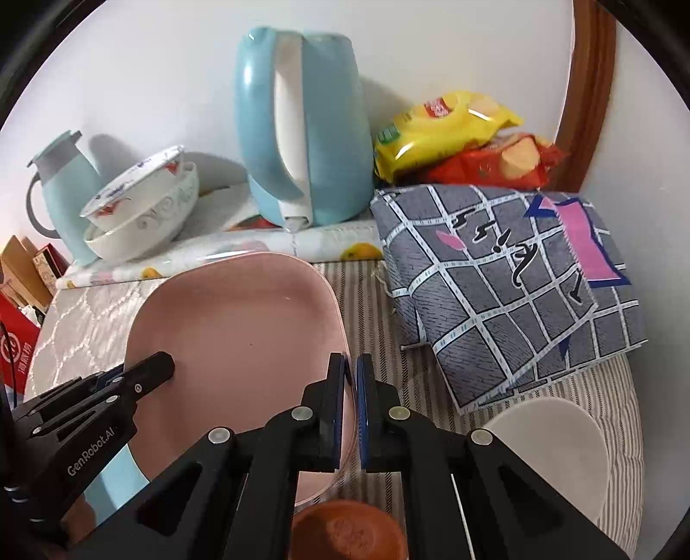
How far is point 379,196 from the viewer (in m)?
0.214

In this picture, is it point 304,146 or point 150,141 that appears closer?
point 304,146

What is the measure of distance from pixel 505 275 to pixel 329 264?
6.29 inches

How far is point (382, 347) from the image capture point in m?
0.204

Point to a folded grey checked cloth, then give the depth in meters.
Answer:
(509, 284), 0.183 meters

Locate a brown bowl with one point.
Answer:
(349, 534)

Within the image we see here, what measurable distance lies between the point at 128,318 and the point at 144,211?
12.7 cm

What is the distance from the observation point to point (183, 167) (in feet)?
0.908

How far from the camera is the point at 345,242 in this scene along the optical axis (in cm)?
23.6

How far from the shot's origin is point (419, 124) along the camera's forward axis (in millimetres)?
253

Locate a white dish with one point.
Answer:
(556, 448)

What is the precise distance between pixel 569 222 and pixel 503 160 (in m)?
0.090

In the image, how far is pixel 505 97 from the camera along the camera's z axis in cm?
27.0

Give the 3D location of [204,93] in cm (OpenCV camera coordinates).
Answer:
(-20.8, -28.7, 25.5)

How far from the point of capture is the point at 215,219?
1.051 feet

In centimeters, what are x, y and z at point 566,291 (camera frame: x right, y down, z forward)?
(19.1, -0.2, 17.8)

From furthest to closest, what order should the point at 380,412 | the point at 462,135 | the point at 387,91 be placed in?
the point at 387,91, the point at 462,135, the point at 380,412

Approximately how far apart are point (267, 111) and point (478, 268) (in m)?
0.186

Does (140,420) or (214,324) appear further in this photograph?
(214,324)

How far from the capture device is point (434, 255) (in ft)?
0.564
